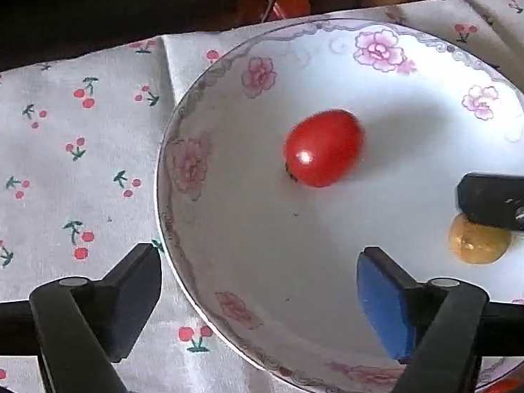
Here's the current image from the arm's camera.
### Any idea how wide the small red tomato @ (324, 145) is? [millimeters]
about 35 mm

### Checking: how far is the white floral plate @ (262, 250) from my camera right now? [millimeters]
about 206 mm

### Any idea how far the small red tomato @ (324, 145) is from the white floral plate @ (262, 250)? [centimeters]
about 5.0 cm

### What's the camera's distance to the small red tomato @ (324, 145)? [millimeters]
about 216 mm

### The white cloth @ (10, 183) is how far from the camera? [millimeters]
about 225 mm

